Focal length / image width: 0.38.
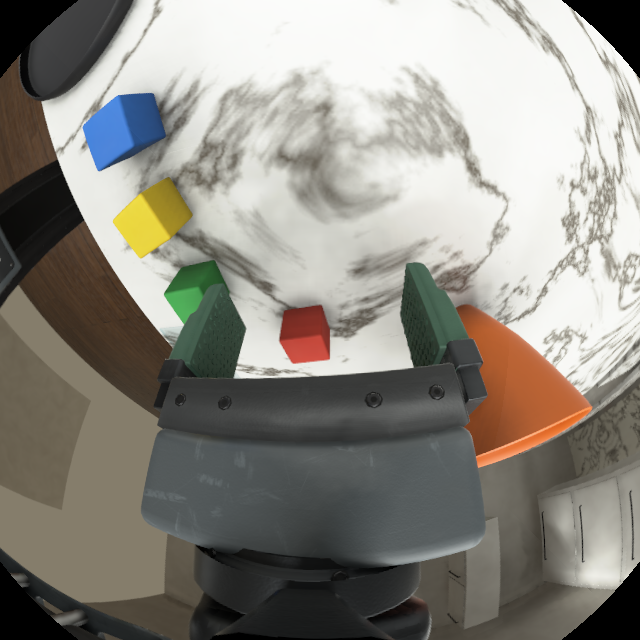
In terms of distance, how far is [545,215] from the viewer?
0.118 meters

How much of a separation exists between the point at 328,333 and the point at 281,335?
44 millimetres

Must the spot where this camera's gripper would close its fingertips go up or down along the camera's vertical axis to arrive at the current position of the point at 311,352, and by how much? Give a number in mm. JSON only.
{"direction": "down", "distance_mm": 37}

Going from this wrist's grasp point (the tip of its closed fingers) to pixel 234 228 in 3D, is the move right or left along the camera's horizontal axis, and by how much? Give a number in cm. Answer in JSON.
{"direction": "left", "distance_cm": 5.5}

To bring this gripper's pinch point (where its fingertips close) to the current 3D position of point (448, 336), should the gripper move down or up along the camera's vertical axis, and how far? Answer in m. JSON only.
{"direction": "down", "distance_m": 0.017}

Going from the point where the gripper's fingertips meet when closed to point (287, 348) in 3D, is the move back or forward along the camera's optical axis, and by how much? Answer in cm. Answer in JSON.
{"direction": "forward", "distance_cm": 5.6}

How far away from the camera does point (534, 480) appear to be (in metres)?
1.746

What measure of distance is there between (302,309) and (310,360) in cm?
4.3

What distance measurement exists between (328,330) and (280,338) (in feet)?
0.154

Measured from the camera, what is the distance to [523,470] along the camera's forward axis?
1.904 meters

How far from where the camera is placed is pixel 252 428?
0.059m

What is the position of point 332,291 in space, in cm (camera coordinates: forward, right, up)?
(18.8, 1.0, 2.2)

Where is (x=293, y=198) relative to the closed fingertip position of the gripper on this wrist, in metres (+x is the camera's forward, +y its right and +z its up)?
(0.002, -0.014, 0.062)

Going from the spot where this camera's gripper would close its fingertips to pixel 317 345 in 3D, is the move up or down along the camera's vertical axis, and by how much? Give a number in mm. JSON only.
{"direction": "down", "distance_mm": 31}

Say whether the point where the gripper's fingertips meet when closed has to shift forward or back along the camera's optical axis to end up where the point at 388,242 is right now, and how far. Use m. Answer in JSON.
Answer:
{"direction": "forward", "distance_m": 0.023}

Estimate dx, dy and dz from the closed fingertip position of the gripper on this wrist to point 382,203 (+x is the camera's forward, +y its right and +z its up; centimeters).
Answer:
(0.3, 4.1, 6.0)

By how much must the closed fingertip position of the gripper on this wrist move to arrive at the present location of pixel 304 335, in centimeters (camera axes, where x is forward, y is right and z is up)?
(4.7, -0.9, -2.3)

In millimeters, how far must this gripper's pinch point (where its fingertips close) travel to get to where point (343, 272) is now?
53

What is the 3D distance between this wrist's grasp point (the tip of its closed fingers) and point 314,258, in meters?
0.047

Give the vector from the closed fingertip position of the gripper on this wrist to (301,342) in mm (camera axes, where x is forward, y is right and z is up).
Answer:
(50, -12, -29)
